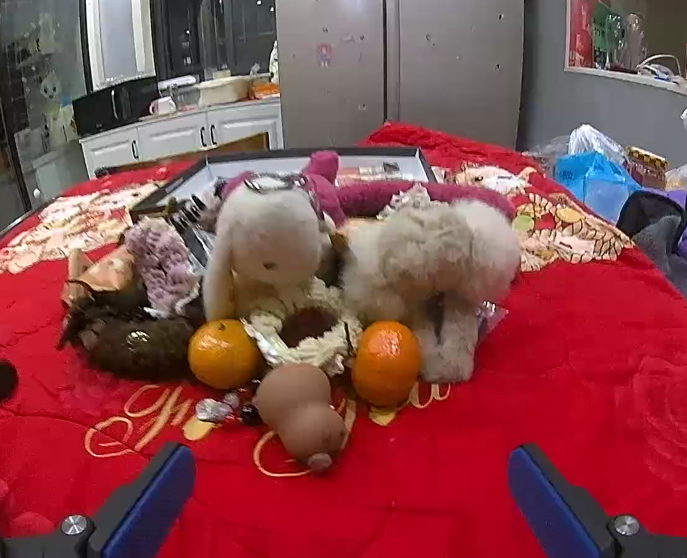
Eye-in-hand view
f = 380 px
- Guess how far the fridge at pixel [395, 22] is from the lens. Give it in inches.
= 44.0
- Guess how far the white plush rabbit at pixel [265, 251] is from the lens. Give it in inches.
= 6.9
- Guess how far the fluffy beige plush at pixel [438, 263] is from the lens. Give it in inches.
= 6.8
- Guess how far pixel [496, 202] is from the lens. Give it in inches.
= 10.1
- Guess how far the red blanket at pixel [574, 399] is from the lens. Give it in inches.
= 6.6
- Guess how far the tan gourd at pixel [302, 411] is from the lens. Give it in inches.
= 5.8
